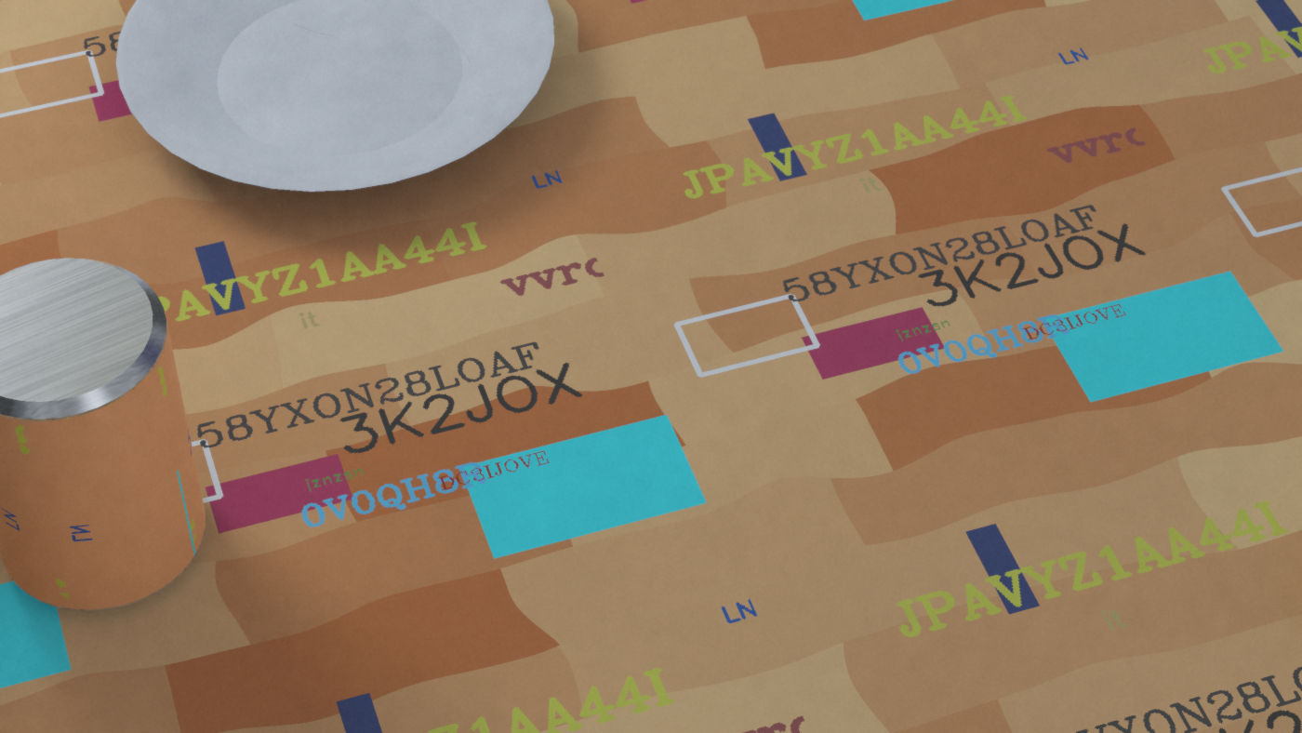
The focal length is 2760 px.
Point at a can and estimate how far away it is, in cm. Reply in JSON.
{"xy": [92, 438], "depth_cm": 91.2}
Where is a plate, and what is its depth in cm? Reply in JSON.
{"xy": [330, 84], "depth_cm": 116.3}
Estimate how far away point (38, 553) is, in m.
0.955
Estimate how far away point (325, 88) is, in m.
1.161
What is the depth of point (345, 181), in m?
1.100
